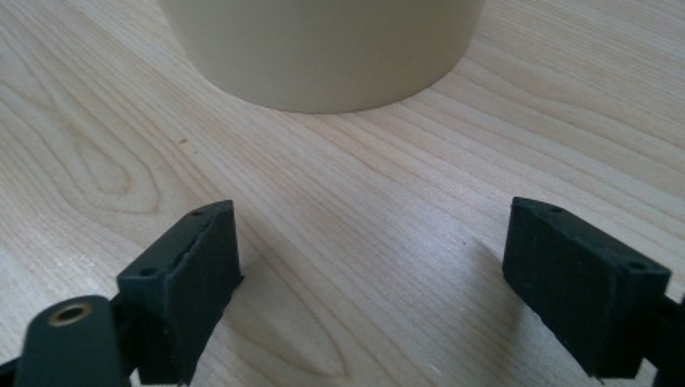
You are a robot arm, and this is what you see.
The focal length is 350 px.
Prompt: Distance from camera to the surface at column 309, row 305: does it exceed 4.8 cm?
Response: Yes.

